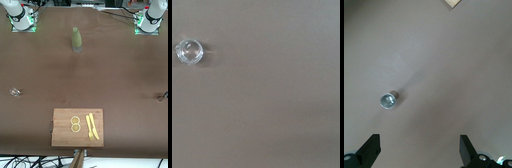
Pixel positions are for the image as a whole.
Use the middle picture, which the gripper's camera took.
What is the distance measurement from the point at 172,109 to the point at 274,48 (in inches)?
10.06

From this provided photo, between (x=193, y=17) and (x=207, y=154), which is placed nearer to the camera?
(x=193, y=17)

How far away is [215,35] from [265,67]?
0.126m

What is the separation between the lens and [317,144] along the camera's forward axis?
653 millimetres

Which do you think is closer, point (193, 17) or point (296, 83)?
point (193, 17)

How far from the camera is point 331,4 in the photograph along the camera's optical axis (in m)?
0.605

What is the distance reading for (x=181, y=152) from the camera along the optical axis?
0.615 meters

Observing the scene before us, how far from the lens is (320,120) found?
0.644 metres

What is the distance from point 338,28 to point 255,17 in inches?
6.97

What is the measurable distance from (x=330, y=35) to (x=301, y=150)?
262mm

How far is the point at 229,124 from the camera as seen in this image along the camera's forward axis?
61.8cm

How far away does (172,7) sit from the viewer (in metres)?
0.562

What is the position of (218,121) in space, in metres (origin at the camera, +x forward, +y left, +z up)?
(0.614, 0.085, -0.084)

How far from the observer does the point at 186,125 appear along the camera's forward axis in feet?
1.988

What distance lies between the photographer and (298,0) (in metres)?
0.594

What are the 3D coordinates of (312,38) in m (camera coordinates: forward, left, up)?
(0.611, -0.117, 0.097)

